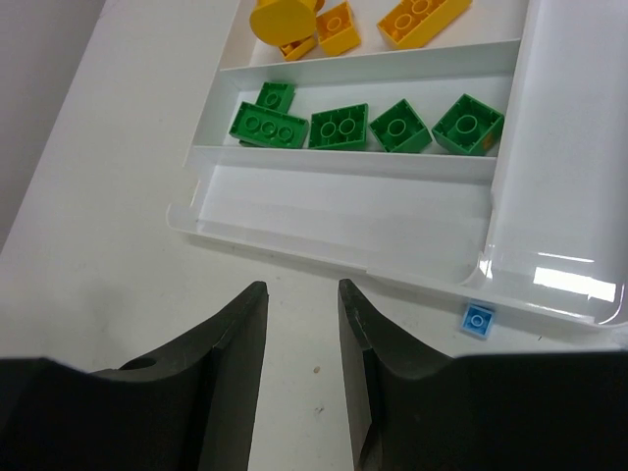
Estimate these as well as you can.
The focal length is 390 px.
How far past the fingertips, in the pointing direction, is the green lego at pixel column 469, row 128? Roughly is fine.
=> 5 inches.
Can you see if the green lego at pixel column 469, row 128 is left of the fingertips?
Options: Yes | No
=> No
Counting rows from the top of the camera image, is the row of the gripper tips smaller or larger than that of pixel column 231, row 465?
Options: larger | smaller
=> smaller
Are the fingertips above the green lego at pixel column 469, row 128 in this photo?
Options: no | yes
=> no
